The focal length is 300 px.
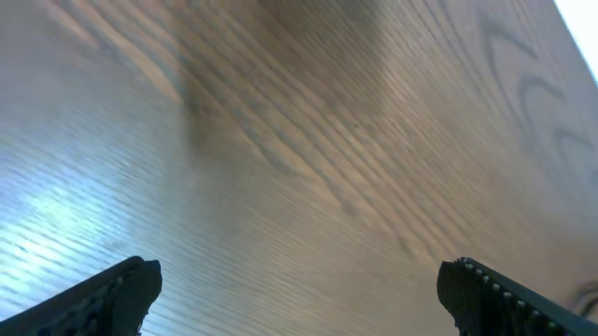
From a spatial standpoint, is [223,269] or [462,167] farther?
[462,167]

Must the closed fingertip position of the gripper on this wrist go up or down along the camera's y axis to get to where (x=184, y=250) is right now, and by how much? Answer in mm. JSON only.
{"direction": "down", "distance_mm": 29}

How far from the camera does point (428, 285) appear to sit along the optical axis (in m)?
0.347

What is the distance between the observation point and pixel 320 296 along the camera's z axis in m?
0.288

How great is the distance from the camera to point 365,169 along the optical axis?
286 mm

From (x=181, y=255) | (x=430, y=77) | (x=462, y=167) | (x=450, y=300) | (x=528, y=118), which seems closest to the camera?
(x=450, y=300)

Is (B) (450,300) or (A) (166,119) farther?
(A) (166,119)

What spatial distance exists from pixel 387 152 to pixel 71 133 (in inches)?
9.88

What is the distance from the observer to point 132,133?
0.204 m

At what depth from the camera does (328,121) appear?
263mm

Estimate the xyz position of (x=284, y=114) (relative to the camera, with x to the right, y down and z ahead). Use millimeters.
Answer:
(-13, -44, 245)

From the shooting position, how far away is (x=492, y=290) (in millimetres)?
75

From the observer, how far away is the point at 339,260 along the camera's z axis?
290 millimetres

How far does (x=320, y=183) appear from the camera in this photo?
0.268 meters

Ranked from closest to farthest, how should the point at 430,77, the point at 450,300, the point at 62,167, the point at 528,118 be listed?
the point at 450,300 < the point at 62,167 < the point at 430,77 < the point at 528,118

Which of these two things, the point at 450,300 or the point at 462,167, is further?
the point at 462,167

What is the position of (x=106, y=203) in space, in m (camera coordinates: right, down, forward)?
(-0.132, 0.024, 0.204)

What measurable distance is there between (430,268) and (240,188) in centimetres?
24.1

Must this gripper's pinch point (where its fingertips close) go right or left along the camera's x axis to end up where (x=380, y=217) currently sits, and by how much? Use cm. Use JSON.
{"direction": "right", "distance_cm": 8.0}

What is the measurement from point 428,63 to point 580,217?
391mm

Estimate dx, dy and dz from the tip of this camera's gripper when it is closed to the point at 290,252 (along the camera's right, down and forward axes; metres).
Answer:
(-0.009, 0.040, 0.172)

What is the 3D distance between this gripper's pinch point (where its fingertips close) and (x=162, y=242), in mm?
164

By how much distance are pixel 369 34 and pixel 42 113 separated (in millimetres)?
248

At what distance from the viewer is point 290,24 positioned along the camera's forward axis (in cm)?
23.6

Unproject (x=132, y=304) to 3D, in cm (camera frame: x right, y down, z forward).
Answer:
(-4.8, 3.9, 8.6)

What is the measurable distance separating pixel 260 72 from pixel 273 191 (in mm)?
95

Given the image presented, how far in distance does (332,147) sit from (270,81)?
78mm
